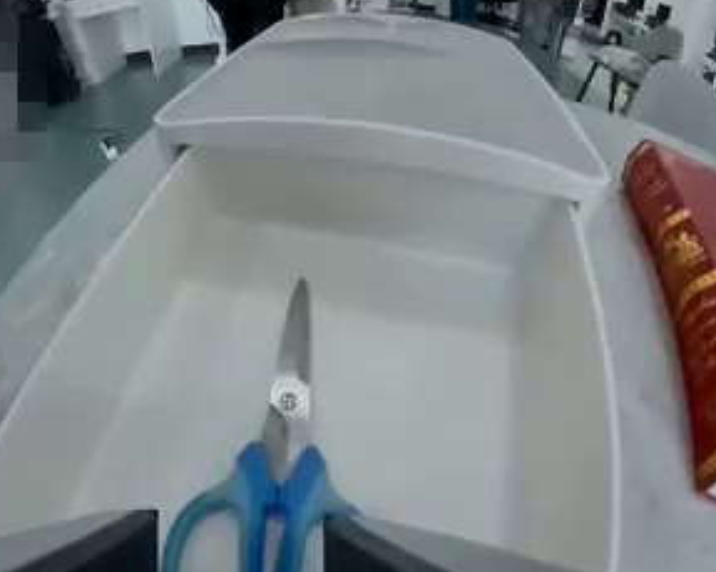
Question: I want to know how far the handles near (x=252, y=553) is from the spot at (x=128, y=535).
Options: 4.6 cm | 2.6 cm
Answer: 4.6 cm

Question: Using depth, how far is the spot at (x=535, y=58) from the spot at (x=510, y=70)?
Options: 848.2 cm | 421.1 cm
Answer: 421.1 cm

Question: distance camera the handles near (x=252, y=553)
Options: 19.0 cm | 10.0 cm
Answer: 10.0 cm

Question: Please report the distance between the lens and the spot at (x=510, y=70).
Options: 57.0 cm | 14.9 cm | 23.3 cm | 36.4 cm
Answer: 23.3 cm

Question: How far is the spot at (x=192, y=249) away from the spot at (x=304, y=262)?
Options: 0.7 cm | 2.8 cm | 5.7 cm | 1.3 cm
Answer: 5.7 cm

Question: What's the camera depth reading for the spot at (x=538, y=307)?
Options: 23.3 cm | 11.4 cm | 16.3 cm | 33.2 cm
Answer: 16.3 cm

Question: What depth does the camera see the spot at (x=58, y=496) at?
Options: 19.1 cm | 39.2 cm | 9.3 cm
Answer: 9.3 cm

